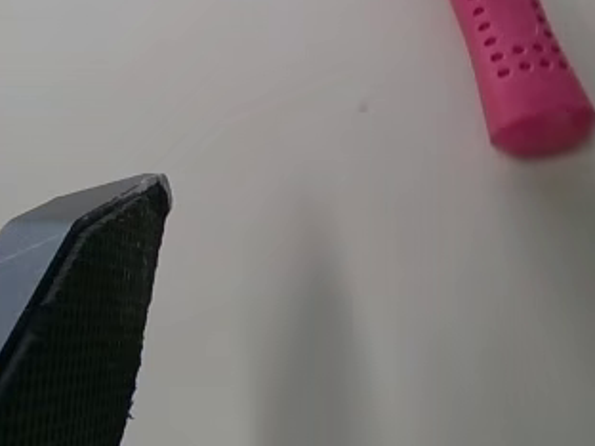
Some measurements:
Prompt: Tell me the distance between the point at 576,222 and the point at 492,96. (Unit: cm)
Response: Approx. 3 cm.

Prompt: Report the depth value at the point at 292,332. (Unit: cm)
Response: Approx. 14 cm.

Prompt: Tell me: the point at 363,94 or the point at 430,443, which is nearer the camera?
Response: The point at 430,443.

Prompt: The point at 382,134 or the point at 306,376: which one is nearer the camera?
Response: The point at 306,376.

